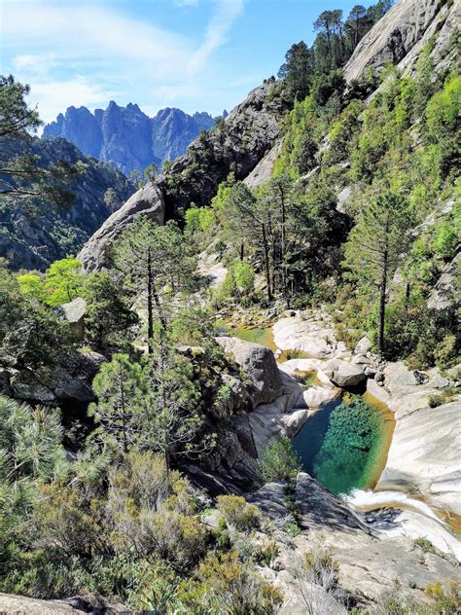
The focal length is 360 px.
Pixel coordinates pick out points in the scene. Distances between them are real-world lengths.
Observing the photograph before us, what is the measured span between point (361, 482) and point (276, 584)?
1185cm

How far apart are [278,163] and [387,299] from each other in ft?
146

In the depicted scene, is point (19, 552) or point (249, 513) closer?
point (19, 552)

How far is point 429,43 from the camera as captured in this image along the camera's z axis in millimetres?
49594

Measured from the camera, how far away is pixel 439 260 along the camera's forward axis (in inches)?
1055

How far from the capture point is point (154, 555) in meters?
7.70

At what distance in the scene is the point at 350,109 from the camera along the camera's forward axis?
58312 mm

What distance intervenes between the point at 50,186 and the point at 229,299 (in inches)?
1267

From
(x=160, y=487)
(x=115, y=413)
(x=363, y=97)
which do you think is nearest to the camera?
(x=160, y=487)

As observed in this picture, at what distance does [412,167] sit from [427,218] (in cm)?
1117

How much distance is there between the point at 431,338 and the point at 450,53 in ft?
142

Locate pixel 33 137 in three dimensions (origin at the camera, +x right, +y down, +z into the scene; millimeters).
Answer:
(-7326, -6313, 13359)

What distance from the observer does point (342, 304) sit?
112 feet

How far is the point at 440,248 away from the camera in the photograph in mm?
26125

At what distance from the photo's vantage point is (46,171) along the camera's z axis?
46.2 ft

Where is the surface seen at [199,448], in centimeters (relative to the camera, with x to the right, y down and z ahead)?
(-126, 580, 1481)

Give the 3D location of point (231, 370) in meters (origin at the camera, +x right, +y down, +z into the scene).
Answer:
(0.09, 3.73, 21.33)

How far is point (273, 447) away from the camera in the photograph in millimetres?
15641

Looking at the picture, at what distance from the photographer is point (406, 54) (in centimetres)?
5906

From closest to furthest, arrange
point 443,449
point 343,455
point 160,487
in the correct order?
point 160,487 < point 443,449 < point 343,455

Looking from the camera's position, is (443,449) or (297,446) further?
(297,446)

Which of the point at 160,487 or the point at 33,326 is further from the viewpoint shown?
the point at 33,326

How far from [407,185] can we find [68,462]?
132 feet
